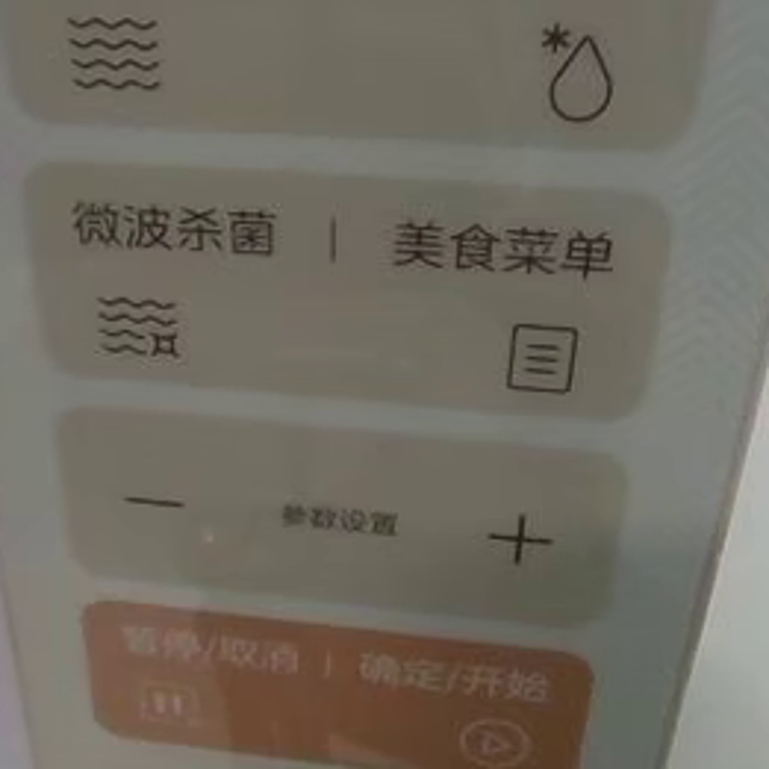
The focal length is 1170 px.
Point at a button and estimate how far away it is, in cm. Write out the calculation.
Pixel: (487, 531)
Endpoints: (66, 493), (614, 543)
Apparent span = √((614 - 66)² + (543 - 493)²) = 550 px
True span ≈ 5.8 cm
Distance from the camera = focal length · true span / apparent span = 1170 · 5.8 / 550 = 12.3 cm
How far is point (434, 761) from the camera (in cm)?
13.9
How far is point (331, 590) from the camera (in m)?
0.128
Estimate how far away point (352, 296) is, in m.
0.108
